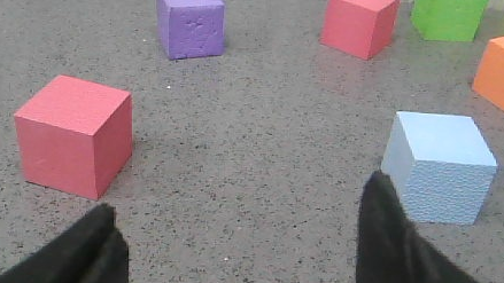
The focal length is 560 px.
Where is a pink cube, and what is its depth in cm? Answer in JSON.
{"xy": [74, 128], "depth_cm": 38.5}
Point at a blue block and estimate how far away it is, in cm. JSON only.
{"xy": [439, 163], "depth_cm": 39.4}
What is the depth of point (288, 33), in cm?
67.3
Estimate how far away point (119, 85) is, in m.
0.547
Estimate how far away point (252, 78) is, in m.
0.578
